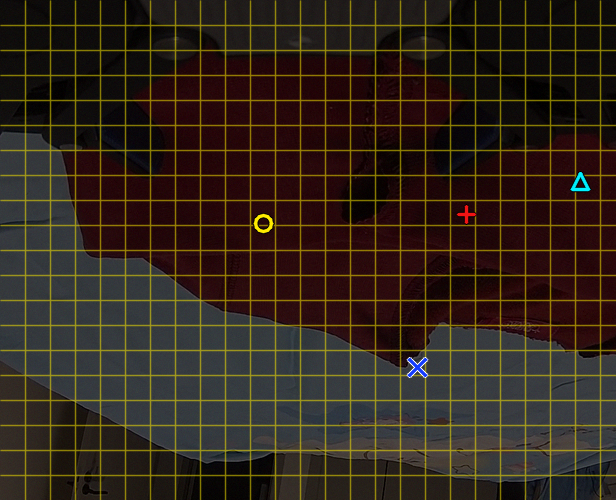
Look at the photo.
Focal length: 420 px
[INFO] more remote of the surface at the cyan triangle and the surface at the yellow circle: The surface at the yellow circle.
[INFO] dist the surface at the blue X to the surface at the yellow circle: 244mm.
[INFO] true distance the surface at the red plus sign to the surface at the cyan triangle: 44mm.
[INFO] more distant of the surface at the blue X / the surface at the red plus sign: The surface at the blue X.
